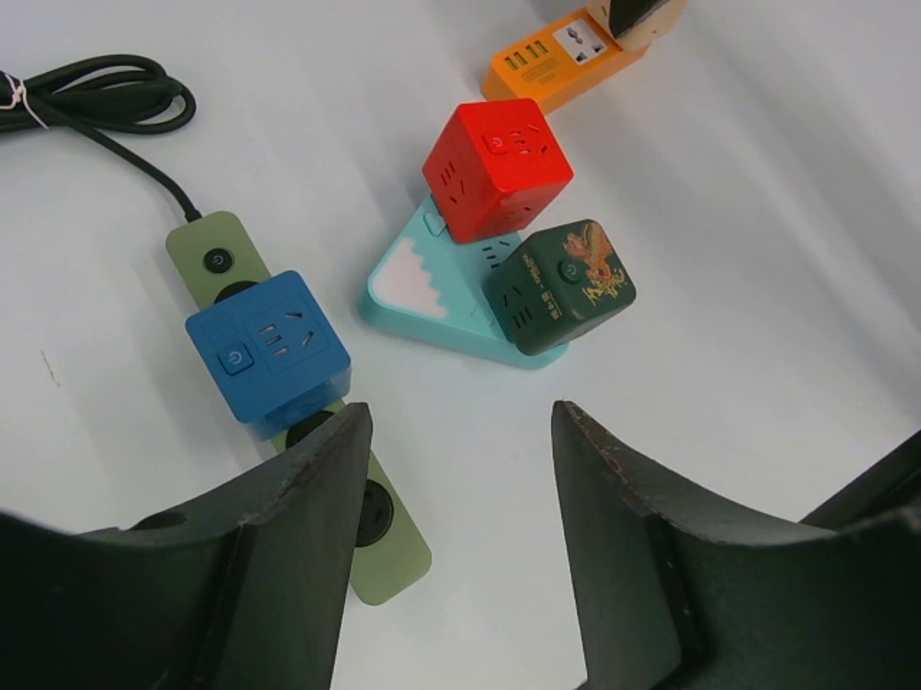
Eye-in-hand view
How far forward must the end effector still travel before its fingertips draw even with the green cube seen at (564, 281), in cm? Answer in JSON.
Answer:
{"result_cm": 13.9}
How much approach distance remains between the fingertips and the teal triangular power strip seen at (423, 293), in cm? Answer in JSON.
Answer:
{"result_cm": 16.4}
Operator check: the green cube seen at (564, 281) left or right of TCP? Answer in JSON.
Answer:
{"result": "right"}
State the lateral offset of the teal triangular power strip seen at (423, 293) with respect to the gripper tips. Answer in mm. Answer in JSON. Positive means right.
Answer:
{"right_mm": -23}
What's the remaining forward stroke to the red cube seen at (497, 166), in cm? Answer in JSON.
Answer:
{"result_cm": 19.6}
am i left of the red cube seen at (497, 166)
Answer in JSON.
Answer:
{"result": true}
